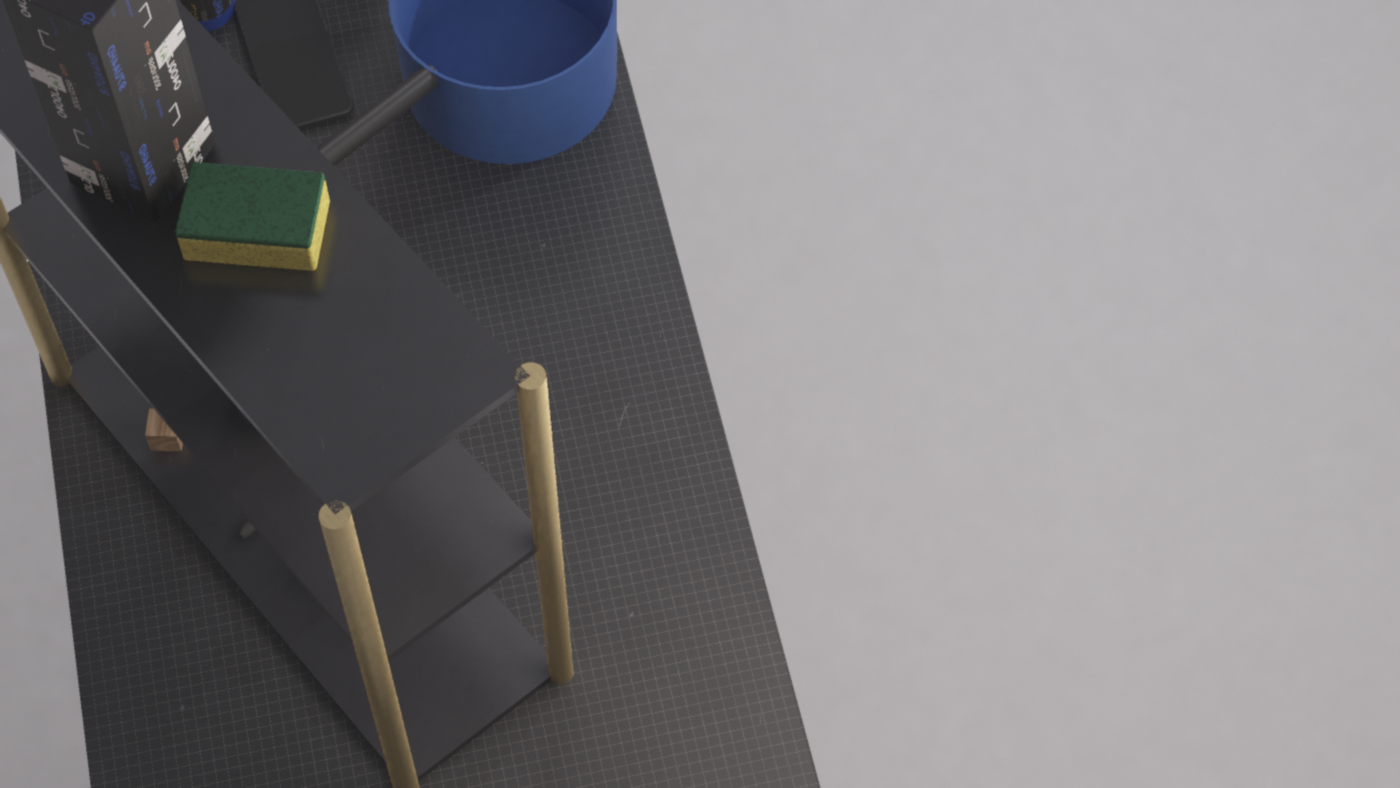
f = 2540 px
Depth of the pot at (x=496, y=60) from the viewer? Round it. approx. 2.3 m
Which of the surface at (x=512, y=5) and the sponge at (x=253, y=216) is at the greater distance from the camera? the surface at (x=512, y=5)
Depth of the surface at (x=479, y=69) from the viewer? Round it. approx. 2.3 m
